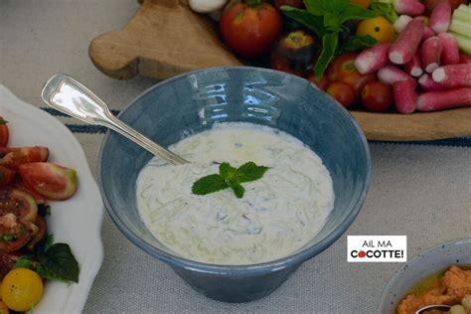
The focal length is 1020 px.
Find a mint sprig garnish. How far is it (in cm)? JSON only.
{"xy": [229, 179], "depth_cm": 64.3}
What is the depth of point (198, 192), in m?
0.640
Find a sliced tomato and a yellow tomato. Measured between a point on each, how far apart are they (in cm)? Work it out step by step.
Sliced tomato: at (50, 180), depth ≈ 68.3 cm
Yellow tomato: at (377, 29), depth ≈ 79.6 cm
Gap across the image ≈ 26.2 cm
Depth gap = 79.6 − 68.3 = 11.3 cm
Straight-line distance = √(gap across the image² + depth gap²) = √(26.2² + 11.3²) = 28.5 cm
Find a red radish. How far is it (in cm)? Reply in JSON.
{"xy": [406, 43], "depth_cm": 76.0}
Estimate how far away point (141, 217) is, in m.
0.638
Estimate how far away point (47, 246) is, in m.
0.663
